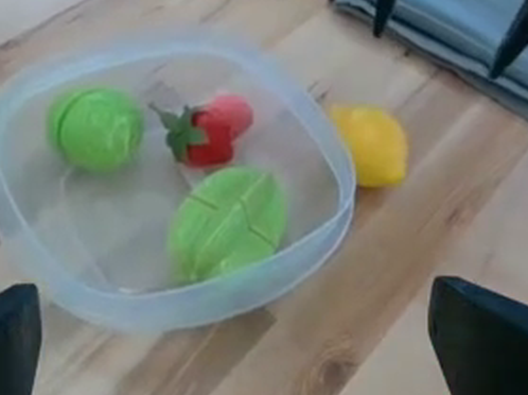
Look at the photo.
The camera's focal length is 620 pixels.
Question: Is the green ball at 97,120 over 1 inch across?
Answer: yes

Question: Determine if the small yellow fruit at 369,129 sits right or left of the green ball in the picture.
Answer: right

